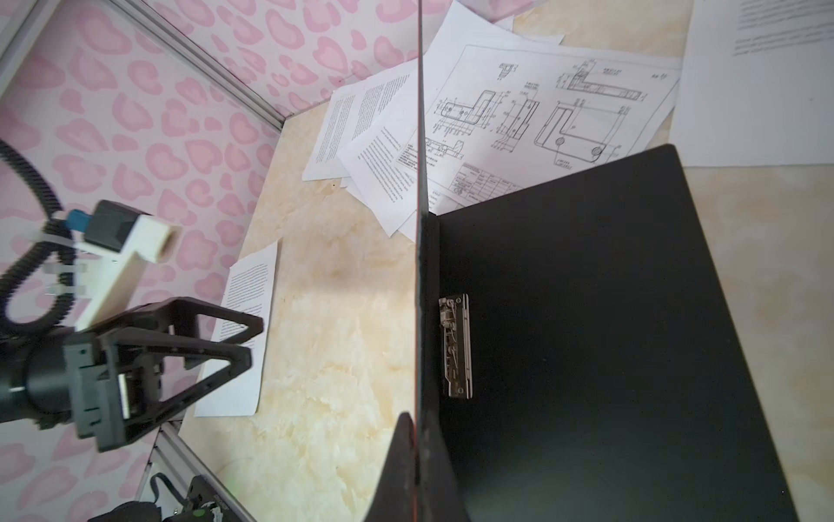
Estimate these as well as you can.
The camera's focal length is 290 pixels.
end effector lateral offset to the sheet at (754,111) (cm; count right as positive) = 27.5
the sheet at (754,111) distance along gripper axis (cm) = 19.4
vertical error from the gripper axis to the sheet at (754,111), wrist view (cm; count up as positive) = 8.4
